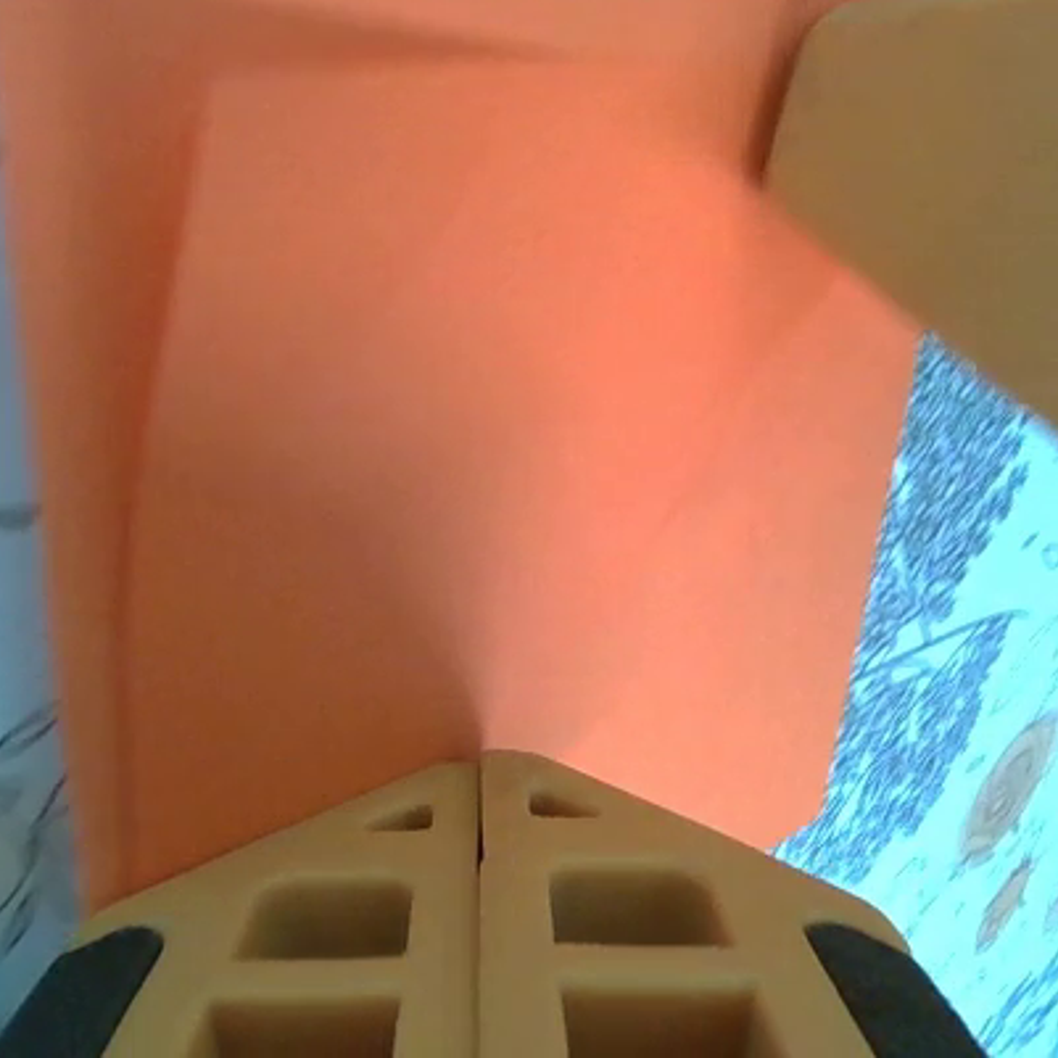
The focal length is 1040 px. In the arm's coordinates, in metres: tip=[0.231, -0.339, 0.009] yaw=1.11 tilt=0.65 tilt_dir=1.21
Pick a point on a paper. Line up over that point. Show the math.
Paper: pixel (470, 320)
Going straight down, the gripper lands at: (468, 801)
Error right in the picture ≈ 0.001 m
Error up in the picture ≈ 0.045 m
Picture right, in the arm's axes = (cos(yaw), sin(yaw)) = (cos(1.11), sin(1.11)) = (0.445, 0.896)
Picture up, in the arm's axes = (-sin(yaw), cos(yaw)) = (-0.896, 0.445)
Move = error right · picture right + error up · picture up = 0.001 · (0.445, 0.896) + 0.045 · (-0.896, 0.445) = (-0.040, 0.021) m
Goal = tip + move = (0.231, -0.339) + (-0.040, 0.021) = (0.191, -0.318) m
Length of the move = √((-0.040)² + 0.021²) = 0.045 m
Lined up before moving (within 0.02 m)? 0.045 ≥ 0.02, so no
